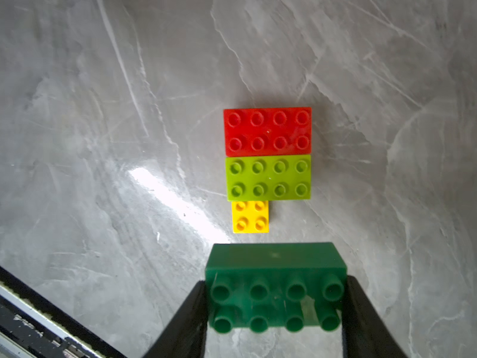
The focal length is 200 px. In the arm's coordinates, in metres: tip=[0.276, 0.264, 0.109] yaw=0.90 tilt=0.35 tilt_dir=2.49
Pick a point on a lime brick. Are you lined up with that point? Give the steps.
Lime brick: at (273, 177)
Where the gripper would land: (262, 292)
Error right in the picture ≈ 0.007 m
Error up in the picture ≈ 0.045 m
Picture right, in the arm's axes = (cos(yaw), sin(yaw)) = (cos(0.90), sin(0.90)) = (0.622, 0.783)
Picture up, in the arm's axes = (-sin(yaw), cos(yaw)) = (-0.783, 0.622)
Move = error right · picture right + error up · picture up = 0.007 · (0.622, 0.783) + 0.045 · (-0.783, 0.622) = (-0.031, 0.033) m
New position = tip + move = (0.276, 0.264) + (-0.031, 0.033) = (0.245, 0.297) m
Length of the move = √((-0.031)² + 0.033²) = 0.045 m
Lined up (within 0.02 m)? 0.045 ≥ 0.02, so no
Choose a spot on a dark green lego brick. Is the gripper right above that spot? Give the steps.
Dark green lego brick: at (273, 285)
Where the gripper would land: (262, 292)
Error right in the picture ≈ 0.004 m
Error up in the picture ≈ 0.007 m
Picture right, in the arm's axes = (cos(yaw), sin(yaw)) = (cos(0.90), sin(0.90)) = (0.622, 0.783)
Picture up, in the arm's axes = (-sin(yaw), cos(yaw)) = (-0.783, 0.622)
Move = error right · picture right + error up · picture up = 0.004 · (0.622, 0.783) + 0.007 · (-0.783, 0.622) = (-0.003, 0.007) m
New position = tip + move = (0.276, 0.264) + (-0.003, 0.007) = (0.273, 0.271) m
Length of the move = √((-0.003)² + 0.007²) = 0.008 m
Lined up (within 0.02 m)? 0.008 < 0.02, so yes
